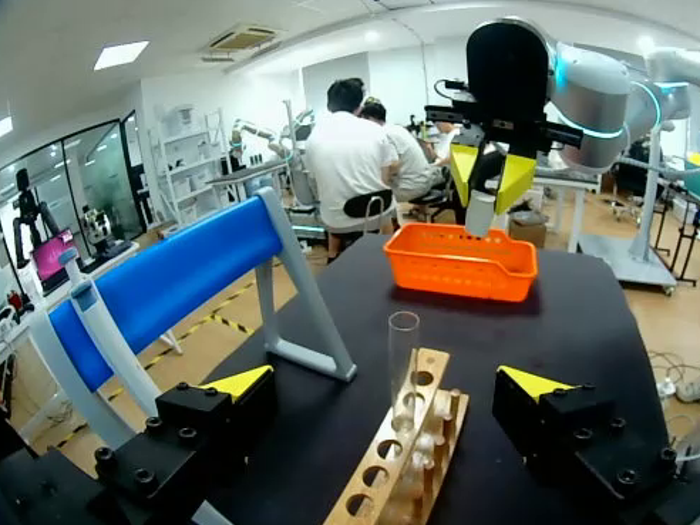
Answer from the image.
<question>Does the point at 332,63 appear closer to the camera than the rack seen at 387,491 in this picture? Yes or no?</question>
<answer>no</answer>
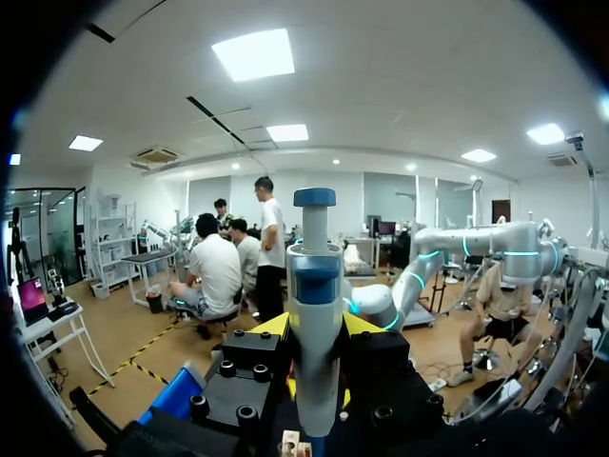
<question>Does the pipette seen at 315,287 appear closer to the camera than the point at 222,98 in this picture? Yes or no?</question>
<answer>yes</answer>
